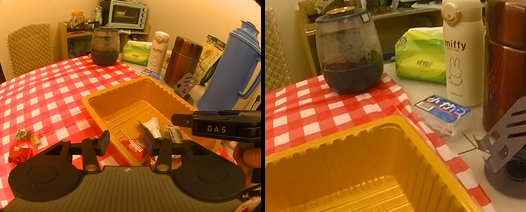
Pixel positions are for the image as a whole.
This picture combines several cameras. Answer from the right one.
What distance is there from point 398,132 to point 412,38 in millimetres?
300

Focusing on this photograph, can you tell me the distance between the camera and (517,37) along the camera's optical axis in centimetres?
29.9

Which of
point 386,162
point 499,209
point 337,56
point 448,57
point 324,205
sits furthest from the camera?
point 337,56

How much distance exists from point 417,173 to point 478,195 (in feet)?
0.256

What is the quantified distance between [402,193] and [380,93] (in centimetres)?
25.4

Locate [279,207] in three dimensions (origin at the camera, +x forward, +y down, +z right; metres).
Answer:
(0.284, 0.118, -0.138)

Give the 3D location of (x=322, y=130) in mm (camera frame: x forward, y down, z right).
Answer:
(437, 38, -121)

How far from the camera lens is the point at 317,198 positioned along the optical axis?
0.981 feet

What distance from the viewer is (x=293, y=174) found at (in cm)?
28.5

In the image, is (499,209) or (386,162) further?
(386,162)

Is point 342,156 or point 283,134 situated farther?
point 283,134

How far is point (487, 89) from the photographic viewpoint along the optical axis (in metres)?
0.378

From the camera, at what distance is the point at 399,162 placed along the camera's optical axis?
30.7 cm

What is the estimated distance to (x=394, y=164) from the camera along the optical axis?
319 millimetres

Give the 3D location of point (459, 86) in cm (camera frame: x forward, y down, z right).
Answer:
(43.9, -3.5, 10.5)

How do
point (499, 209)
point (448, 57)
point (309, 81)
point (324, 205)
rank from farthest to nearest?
point (309, 81), point (448, 57), point (324, 205), point (499, 209)

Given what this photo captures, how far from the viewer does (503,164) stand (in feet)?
0.881

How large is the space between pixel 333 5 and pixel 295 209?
3.343 ft

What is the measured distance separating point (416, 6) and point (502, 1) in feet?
2.801

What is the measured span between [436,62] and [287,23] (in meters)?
1.015

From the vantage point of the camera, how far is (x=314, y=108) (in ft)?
1.645

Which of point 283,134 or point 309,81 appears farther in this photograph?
point 309,81

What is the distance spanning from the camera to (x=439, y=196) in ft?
0.758
